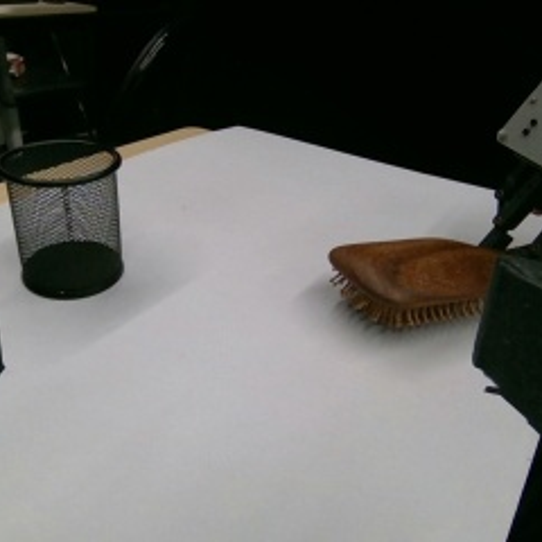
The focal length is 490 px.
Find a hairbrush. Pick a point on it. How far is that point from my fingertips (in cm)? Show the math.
Where the fingertips would meet: pixel (250, 299), depth ≈ 11.2 cm
Hairbrush: pixel (414, 276), depth ≈ 34.7 cm
Ahead = object depth - fingertip depth = 34.7 - 11.2 = 23.5 cm
Right of the fingertips ≈ 13.9 cm
Down from the fingertips ≈ -0.2 cm
Total distance = sqrt(ahead^2 + right^2 + down^2) = sqrt(23.5^2 + 13.9^2 + (-0.2)^2) = 27.3 cm
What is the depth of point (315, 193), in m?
0.577
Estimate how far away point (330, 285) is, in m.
0.408
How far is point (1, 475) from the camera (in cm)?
24.8
